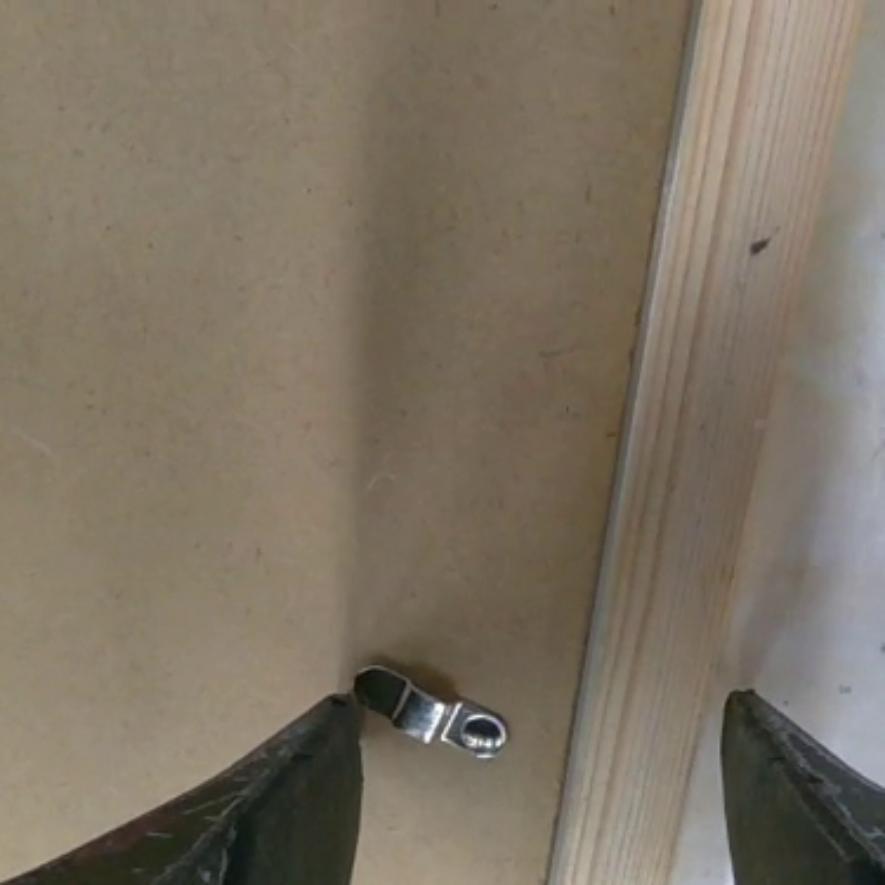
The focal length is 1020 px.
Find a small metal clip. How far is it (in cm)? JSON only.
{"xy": [435, 716], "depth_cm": 15.2}
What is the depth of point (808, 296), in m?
0.127
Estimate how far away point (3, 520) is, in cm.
14.9
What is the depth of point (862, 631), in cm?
14.6
